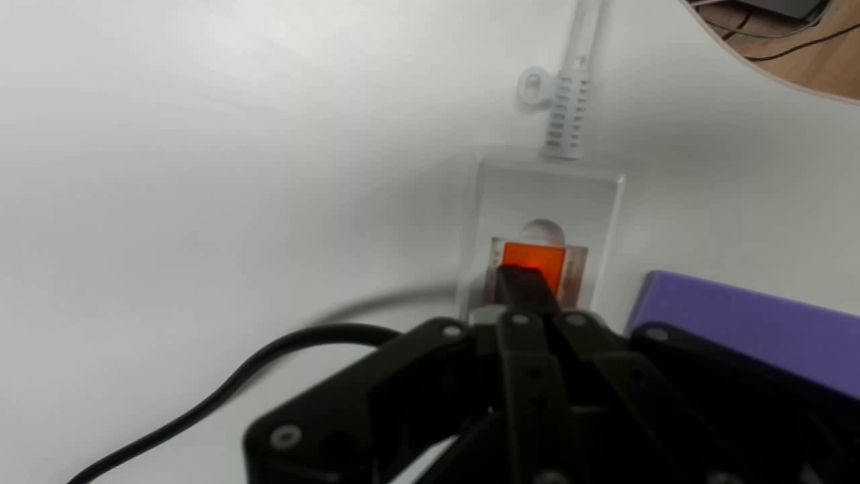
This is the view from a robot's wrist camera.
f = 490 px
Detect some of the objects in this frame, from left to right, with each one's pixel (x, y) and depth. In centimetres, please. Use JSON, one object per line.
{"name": "white power switch", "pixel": [554, 217], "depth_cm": 16.6}
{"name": "purple box", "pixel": [820, 345], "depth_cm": 21.9}

